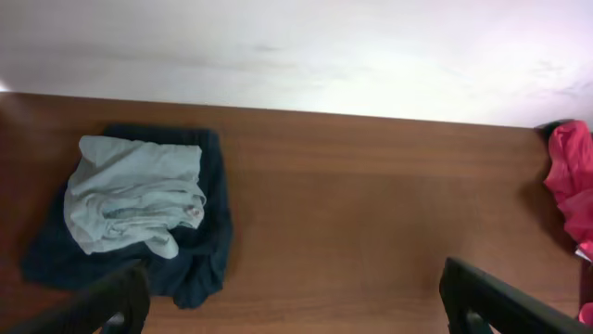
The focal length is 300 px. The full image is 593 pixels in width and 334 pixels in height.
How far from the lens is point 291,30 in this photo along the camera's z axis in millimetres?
483

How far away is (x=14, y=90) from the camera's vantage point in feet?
1.90

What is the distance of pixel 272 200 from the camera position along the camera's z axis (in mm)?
578

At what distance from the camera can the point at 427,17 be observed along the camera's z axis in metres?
0.47

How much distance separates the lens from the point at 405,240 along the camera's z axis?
58.4 cm

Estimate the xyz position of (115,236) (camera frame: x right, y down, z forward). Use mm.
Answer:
(-245, 92, 402)

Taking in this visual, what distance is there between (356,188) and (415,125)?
236 mm

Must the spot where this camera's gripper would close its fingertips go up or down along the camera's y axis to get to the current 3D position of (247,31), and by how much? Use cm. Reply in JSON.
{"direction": "up", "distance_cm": 25.3}

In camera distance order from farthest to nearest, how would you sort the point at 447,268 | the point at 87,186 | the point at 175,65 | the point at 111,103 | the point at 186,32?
1. the point at 111,103
2. the point at 175,65
3. the point at 186,32
4. the point at 87,186
5. the point at 447,268

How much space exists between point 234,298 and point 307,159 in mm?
295

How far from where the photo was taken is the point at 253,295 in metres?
0.50

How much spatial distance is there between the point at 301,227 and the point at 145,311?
479 mm

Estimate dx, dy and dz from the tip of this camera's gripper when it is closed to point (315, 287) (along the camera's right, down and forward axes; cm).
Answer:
(3.2, 17.3, 42.6)

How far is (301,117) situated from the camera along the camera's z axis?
2.205ft

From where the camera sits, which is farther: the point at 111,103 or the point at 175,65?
the point at 111,103

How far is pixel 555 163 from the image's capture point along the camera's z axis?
710 millimetres

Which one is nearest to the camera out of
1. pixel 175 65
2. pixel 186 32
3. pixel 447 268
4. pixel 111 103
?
pixel 447 268

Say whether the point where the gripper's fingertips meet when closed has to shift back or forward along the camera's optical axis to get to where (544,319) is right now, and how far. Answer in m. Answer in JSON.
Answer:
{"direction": "back", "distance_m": 0.037}

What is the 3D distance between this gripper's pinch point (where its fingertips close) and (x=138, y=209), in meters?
0.39

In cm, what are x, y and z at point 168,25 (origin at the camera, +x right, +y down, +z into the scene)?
(-20.2, -22.2, 46.7)

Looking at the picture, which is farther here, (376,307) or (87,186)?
(376,307)

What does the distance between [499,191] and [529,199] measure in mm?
73

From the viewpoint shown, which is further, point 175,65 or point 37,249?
point 175,65

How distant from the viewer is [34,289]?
0.45 metres

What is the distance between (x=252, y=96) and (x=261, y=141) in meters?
0.10

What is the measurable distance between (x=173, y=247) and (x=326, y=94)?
1.340 ft

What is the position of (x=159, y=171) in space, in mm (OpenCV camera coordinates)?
(-210, 5, 458)
